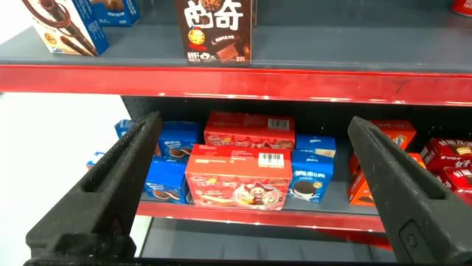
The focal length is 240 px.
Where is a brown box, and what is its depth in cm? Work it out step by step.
Position in the image: (215, 21)
Edge pixels: (181, 32), (251, 32)
Apparent span = 251 − 181 = 70 px
True span ≈ 9.0 cm
Depth = focal length × true span ÷ apparent span = 240 × 9.0 ÷ 70 = 30.9 cm
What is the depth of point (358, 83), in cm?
32.2
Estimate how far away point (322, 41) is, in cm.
37.3
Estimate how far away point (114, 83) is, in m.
0.359
